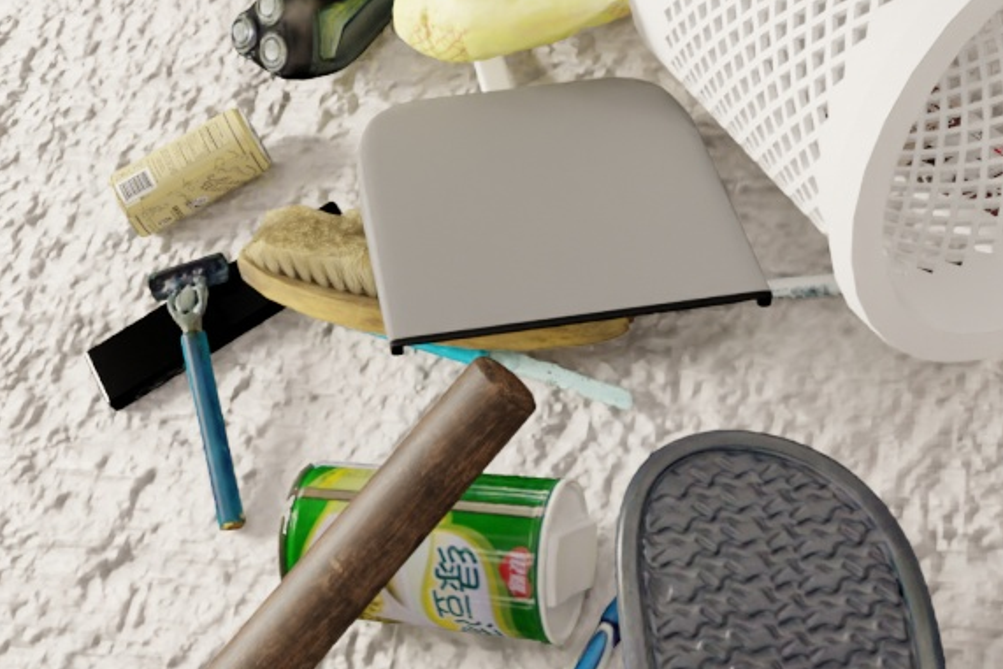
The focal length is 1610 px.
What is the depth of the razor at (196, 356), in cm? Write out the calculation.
Edge pixels: (167, 268), (242, 524)
Actual size parallel to the image plane ≈ 12.9 cm
Size in pixels = √((242 − 167)² + (524 − 268)²) = 267 px
Depth = focal length × actual size / size in pixels = 1610 × 12.9 / 267 = 77.8 cm
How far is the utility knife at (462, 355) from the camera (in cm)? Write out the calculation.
Edge pixels: (291, 304), (628, 327)
Actual size parallel to the image plane ≈ 15.9 cm
Size in pixels = √((628 − 291)² + (327 − 304)²) = 338 px
Depth = focal length × actual size / size in pixels = 1610 × 15.9 / 338 = 75.7 cm
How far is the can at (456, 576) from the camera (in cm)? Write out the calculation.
Edge pixels: (281, 524), (597, 568)
Actual size parallel to the image plane ≈ 13.4 cm
Size in pixels = √((597 − 281)² + (568 − 524)²) = 319 px
Depth = focal length × actual size / size in pixels = 1610 × 13.4 / 319 = 67.6 cm
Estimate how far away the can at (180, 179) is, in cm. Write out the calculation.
Edge pixels: (123, 211), (256, 134)
Actual size parallel to the image plane ≈ 8.2 cm
Size in pixels = √((256 − 123)² + (211 − 134)²) = 154 px
Depth = focal length × actual size / size in pixels = 1610 × 8.2 / 154 = 85.7 cm
